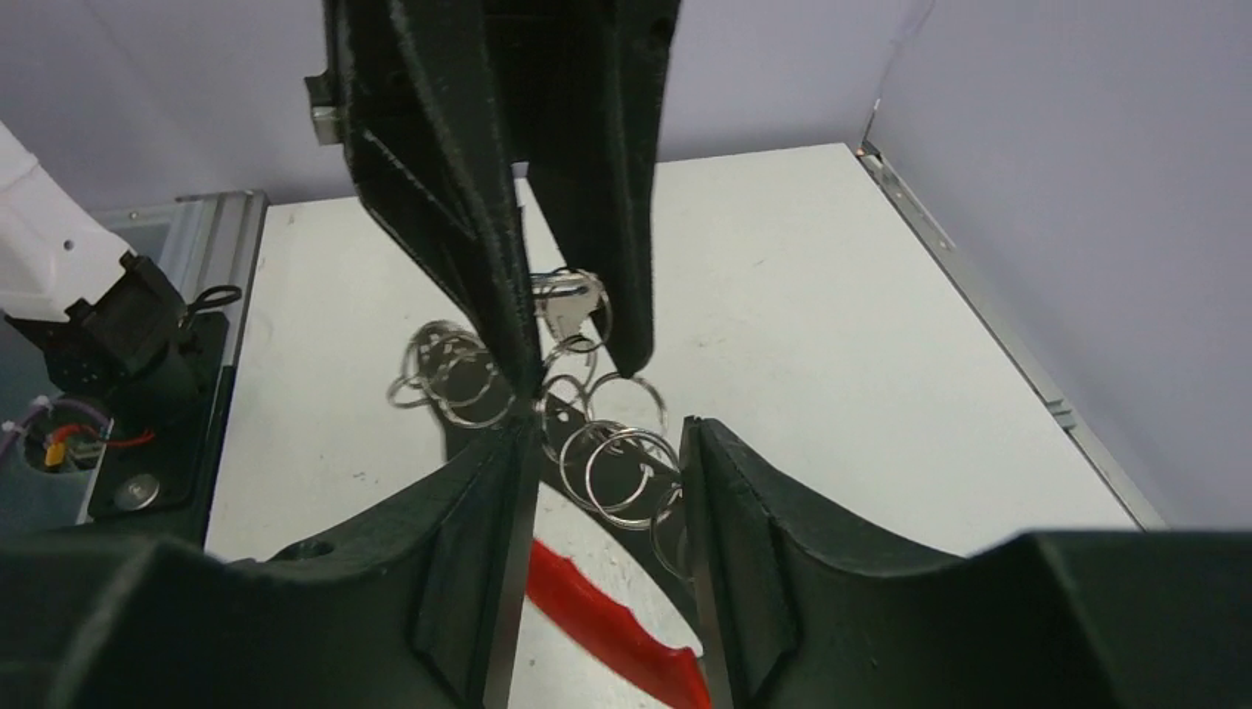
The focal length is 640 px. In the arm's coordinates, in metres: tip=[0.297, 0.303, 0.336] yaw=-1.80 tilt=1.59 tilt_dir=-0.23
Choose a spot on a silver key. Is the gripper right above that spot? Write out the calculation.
Silver key: pixel (573, 303)
Spot straight below the gripper: below the picture
Gap right in the picture ≈ -0.009 m
Gap up in the picture ≈ 0.027 m
Picture right, in the arm's axes = (cos(yaw), sin(yaw)) = (cos(-1.80), sin(-1.80)) = (-0.227, -0.974)
Picture up, in the arm's axes = (-sin(yaw), cos(yaw)) = (0.974, -0.227)
Move = gap right × picture right + gap up × picture up = -0.009 × (-0.227, -0.974) + 0.027 × (0.974, -0.227) = (0.028, 0.003) m
Target = tip + move = (0.297, 0.303) + (0.028, 0.003) = (0.325, 0.306) m
Length of the move = √(0.028² + 0.003²) = 0.028 m
Lined up (within 0.02 m)? 0.028 ≥ 0.02, so no
